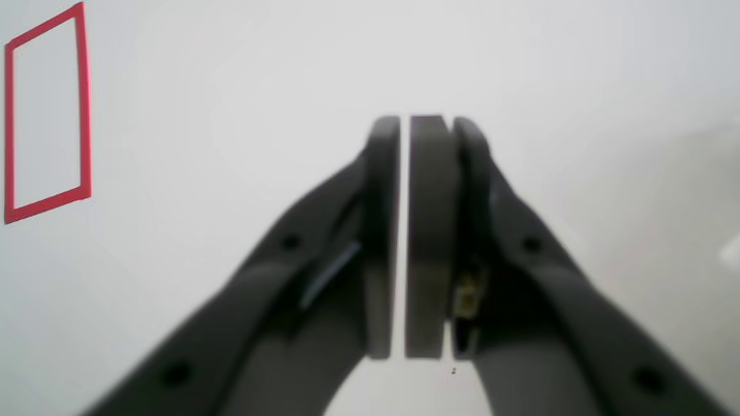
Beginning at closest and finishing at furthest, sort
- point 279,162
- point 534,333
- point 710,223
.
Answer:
point 534,333
point 710,223
point 279,162

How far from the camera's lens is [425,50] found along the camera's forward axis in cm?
31.7

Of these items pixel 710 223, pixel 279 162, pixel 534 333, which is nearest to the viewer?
pixel 534 333

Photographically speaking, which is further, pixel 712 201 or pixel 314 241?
pixel 712 201

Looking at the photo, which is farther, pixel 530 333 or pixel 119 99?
pixel 119 99

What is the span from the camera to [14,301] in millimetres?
433

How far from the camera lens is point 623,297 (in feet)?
0.792

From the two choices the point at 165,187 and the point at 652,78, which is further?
the point at 165,187

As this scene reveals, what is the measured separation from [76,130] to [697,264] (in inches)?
16.47

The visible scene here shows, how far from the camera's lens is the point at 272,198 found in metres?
0.341

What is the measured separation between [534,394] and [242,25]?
0.360 m

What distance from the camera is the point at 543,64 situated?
0.280m

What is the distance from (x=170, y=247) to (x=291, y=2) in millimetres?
177

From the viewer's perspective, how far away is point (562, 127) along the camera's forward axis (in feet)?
0.881

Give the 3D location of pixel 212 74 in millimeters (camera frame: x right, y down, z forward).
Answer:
(-106, -91, 388)

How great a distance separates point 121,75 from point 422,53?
0.788ft

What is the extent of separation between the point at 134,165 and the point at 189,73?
74mm

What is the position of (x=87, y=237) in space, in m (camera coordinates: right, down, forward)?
(-0.194, 0.020, 0.405)

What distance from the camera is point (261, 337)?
7.0cm

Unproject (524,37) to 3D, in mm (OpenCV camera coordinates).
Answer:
(81, -90, 288)

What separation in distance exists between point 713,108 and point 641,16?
0.189ft

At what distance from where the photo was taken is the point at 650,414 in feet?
0.185

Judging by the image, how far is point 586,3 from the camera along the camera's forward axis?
10.78 inches
